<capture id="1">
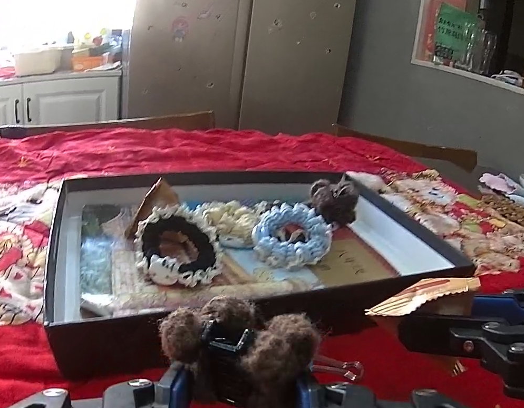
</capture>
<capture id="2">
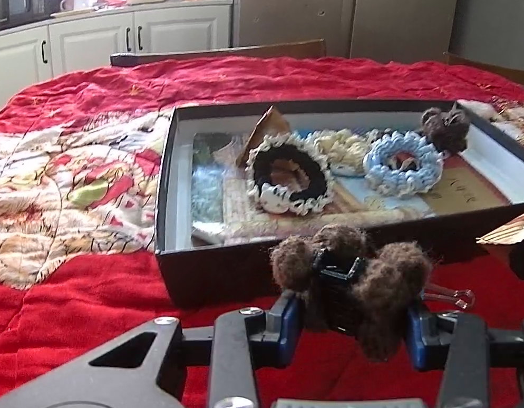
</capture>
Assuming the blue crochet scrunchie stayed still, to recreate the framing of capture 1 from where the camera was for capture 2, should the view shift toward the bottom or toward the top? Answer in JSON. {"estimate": "toward the top"}
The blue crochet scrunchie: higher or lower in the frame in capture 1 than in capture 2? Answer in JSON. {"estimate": "lower"}
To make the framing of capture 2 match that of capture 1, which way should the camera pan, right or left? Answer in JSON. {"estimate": "right"}
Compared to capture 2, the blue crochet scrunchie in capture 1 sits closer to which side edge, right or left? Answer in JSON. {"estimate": "left"}
